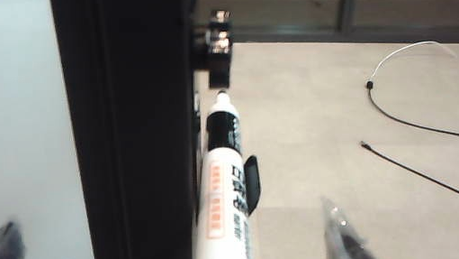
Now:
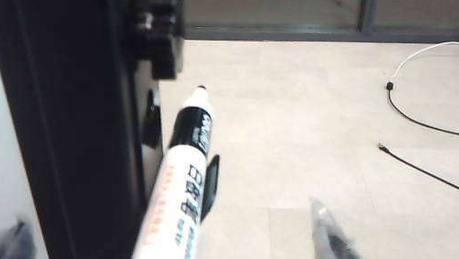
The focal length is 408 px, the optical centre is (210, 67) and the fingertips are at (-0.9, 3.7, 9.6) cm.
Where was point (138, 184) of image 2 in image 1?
[194, 184]
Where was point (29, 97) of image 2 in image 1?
[97, 104]
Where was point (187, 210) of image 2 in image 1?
[239, 207]
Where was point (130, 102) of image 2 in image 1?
[191, 108]
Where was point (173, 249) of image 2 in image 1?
[236, 242]
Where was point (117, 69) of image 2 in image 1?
[184, 80]
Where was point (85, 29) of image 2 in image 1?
[159, 45]
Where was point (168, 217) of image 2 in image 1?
[225, 213]
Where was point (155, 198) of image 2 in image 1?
[206, 196]
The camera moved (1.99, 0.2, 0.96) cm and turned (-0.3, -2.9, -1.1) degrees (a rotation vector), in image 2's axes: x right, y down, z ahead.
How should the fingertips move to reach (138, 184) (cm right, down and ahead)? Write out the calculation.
Match in image 1: (194, 184)
Lens distortion: small
Without the rotation = (194, 184) rotated by (0.3, 2.9, 1.1) degrees = (212, 181)
Parallax in x = 212 - 138 = 74 px
Pixels from centre = 212 - 210 = 2 px
Depth = (focal length * move right - pixels from centre * move ahead) / parallax = (408 * 1.99 - 2 * 0.96) / 74 = (811.92 - 1.92) / 74 = 810 / 74 = 10.9 cm
Right of the camera = (x - centre x) * depth / focal length = (138 - 210) * 10.9 / 408 = -1.9 cm
Down from the camera = (y - centre y) * depth / focal length = (184 - 67) * 10.9 / 408 = 3.1 cm
From the fingertips = (right, down, depth) - fingertips = (-1.9, 3.1, 10.9) - (-0.9, 3.7, 9.6) = (-1.0, -0.6, 1.3) cm
Between the fingers? maybe
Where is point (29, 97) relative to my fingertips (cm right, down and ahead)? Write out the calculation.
Match in image 1: (97, 104)
Lens distortion: small
Without the rotation = (97, 104) rotated by (0.3, 2.9, 1.1) degrees = (118, 99)
Parallax in x = 118 - 29 = 89 px
Pixels from centre = 118 - 210 = -92 px
Depth = (focal length * move right - pixels from centre * move ahead) / parallax = (408 * 1.99 - (-92) * 0.96) / 89 = (811.92 - (-88.32)) / 89 = 900.24 / 89 = 10.1 cm
Right of the camera = (x - centre x) * depth / focal length = (29 - 210) * 10.1 / 408 = -4.5 cm
Down from the camera = (y - centre y) * depth / focal length = (97 - 67) * 10.1 / 408 = 0.7 cm
From the fingertips = (right, down, depth) - fingertips = (-4.5, 0.7, 10.1) - (-0.9, 3.7, 9.6) = (-3.6, -3.0, 0.5) cm
Between the fingers? no
